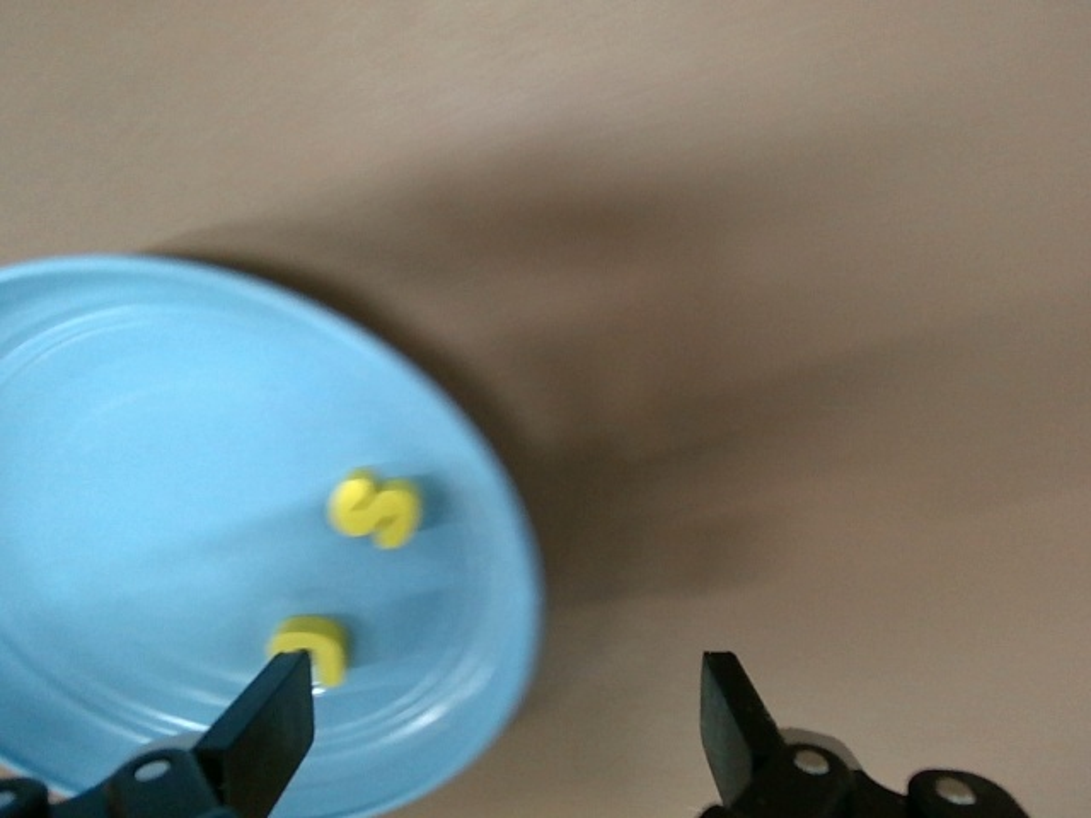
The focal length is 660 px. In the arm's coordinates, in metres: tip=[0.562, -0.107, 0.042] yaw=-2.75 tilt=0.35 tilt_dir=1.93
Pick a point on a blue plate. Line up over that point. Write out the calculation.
Blue plate: at (155, 392)
Spot straight below the gripper: (515, 593)
Error right in the picture ≈ -0.100 m
Error up in the picture ≈ 0.056 m
Picture right, in the arm's axes = (cos(yaw), sin(yaw)) = (cos(-2.75), sin(-2.75)) = (-0.924, -0.382)
Picture up, in the arm's axes = (-sin(yaw), cos(yaw)) = (0.382, -0.924)
Move = error right × picture right + error up × picture up = -0.100 × (-0.924, -0.382) + 0.056 × (0.382, -0.924) = (0.114, -0.014) m
New position = tip + move = (0.562, -0.107) + (0.114, -0.014) = (0.676, -0.121) m
Length of the move = √(0.114² + (-0.014)²) = 0.115 m
Lined up before the move (within 0.02 m)? 0.115 ≥ 0.02, so no
